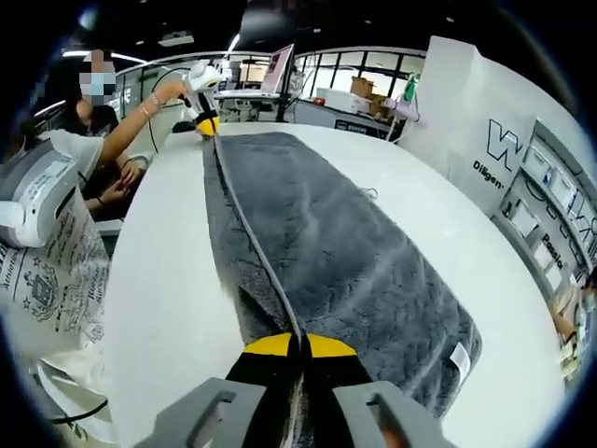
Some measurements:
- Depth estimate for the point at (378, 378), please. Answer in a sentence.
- It's 0.133 meters away.
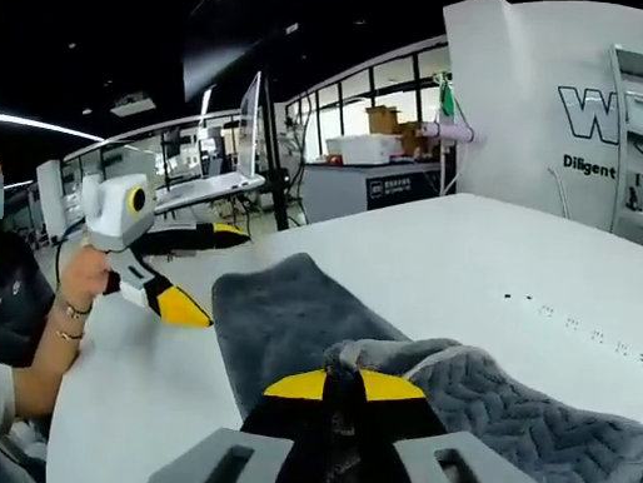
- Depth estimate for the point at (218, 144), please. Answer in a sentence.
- It's 5.368 meters away.
